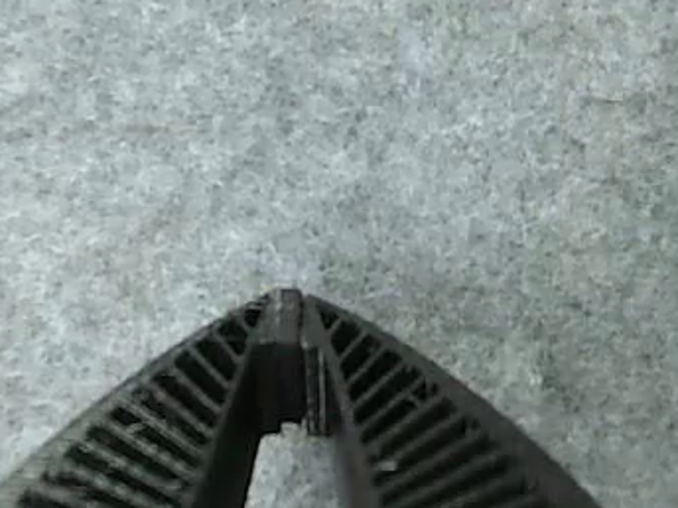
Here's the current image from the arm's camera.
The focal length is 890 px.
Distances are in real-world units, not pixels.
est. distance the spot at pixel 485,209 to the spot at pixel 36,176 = 7 centimetres
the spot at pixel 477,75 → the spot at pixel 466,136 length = 1 centimetre
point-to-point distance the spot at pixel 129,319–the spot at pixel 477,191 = 6 centimetres
